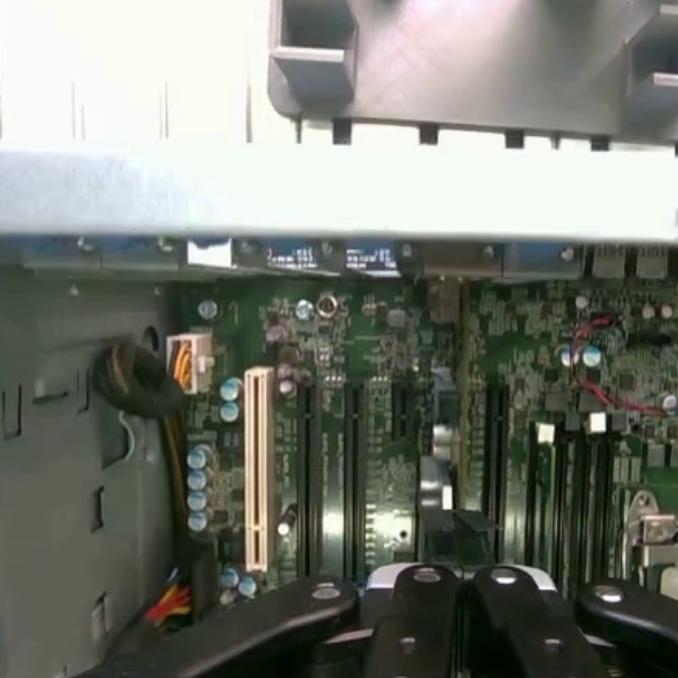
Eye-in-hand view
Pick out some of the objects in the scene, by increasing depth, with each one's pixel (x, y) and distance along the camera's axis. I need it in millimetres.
- white connector slot: [189, 355]; 242 mm
- white connector slot: [259, 383]; 253 mm
- blue capacitor: [228, 412]; 259 mm
- black memory slot: [496, 393]; 260 mm
- blue capacitor: [197, 458]; 261 mm
- blue capacitor: [197, 480]; 261 mm
- blue capacitor: [197, 500]; 261 mm
- blue capacitor: [198, 520]; 262 mm
- black memory slot: [355, 400]; 263 mm
- blue capacitor: [229, 578]; 266 mm
- black memory slot: [601, 451]; 267 mm
- blue capacitor: [248, 587]; 267 mm
- black memory slot: [310, 479]; 268 mm
- black memory slot: [533, 455]; 269 mm
- black memory slot: [559, 500]; 270 mm
- black memory slot: [579, 519]; 271 mm

